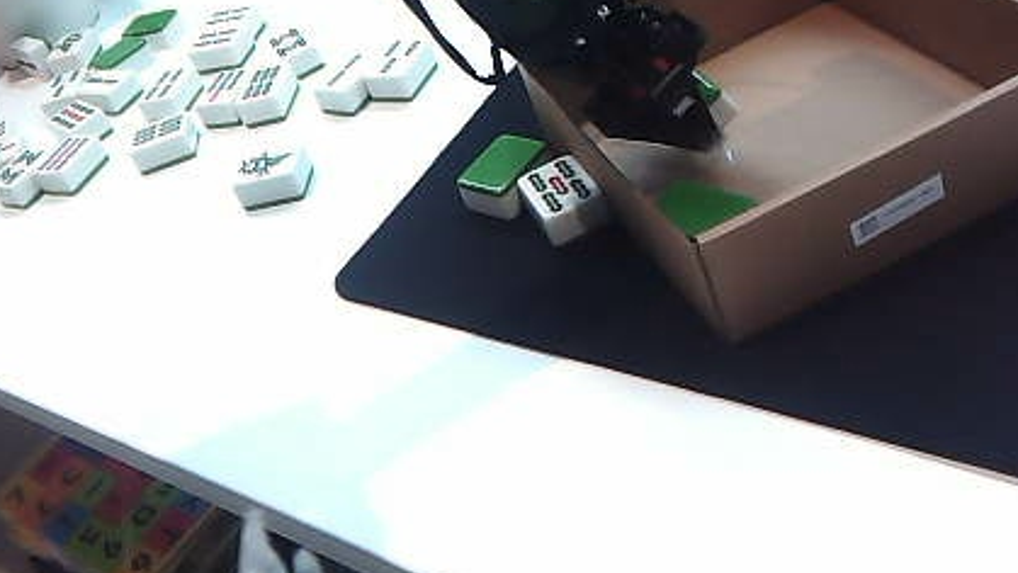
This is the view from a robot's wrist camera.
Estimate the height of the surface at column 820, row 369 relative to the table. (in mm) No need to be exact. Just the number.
0
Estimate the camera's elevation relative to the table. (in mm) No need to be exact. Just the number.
368
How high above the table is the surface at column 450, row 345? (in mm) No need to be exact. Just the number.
0
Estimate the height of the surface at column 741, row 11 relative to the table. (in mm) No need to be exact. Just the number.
21
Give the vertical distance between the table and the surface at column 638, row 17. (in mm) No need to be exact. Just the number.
122
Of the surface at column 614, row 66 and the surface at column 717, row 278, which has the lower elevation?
surface at column 717, row 278
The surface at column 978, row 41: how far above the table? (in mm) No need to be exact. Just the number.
29
